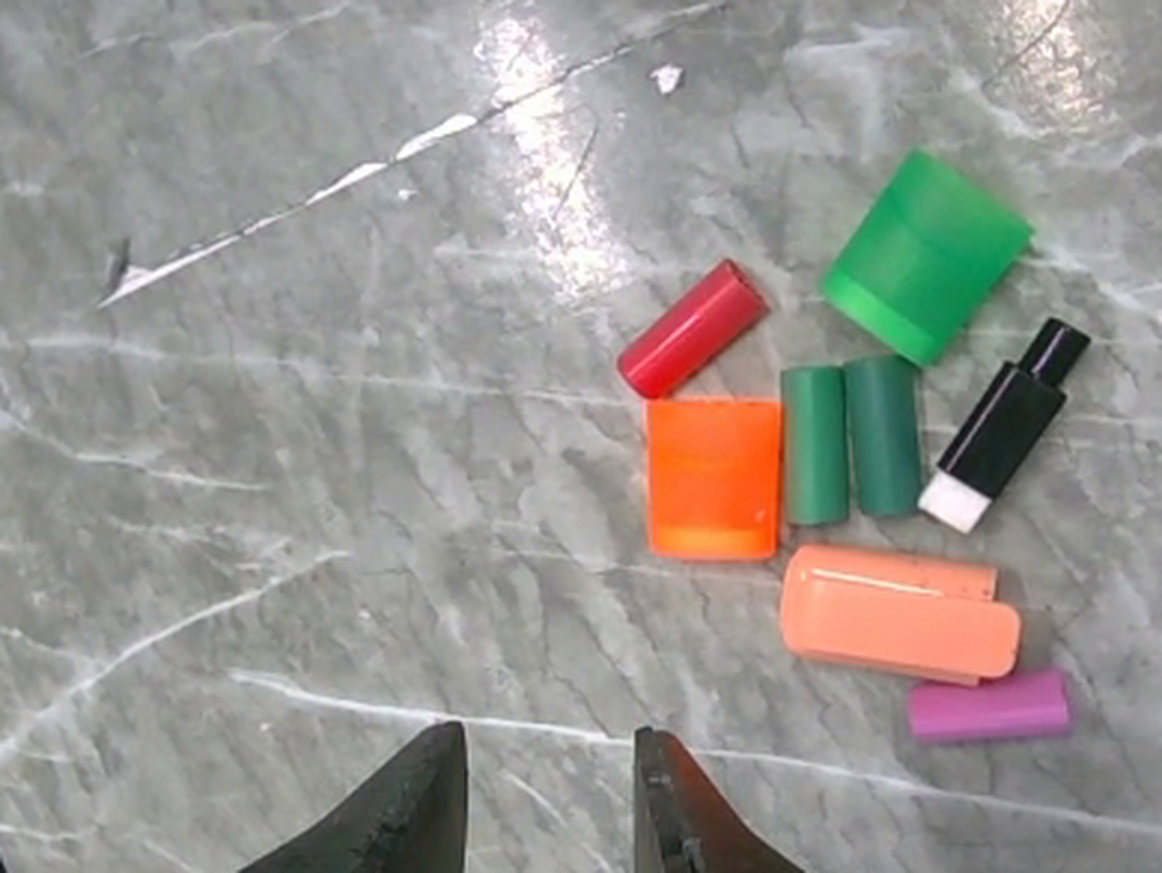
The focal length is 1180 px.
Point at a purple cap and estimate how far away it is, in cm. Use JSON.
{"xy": [1011, 707], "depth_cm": 22.5}
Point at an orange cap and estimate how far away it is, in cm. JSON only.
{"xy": [713, 445], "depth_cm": 23.3}
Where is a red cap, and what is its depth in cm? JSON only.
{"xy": [719, 311], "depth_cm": 22.9}
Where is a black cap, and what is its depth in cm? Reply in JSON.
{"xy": [1056, 347], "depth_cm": 20.9}
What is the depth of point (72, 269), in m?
0.28
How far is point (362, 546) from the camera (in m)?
0.28
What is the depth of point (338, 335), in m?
0.27
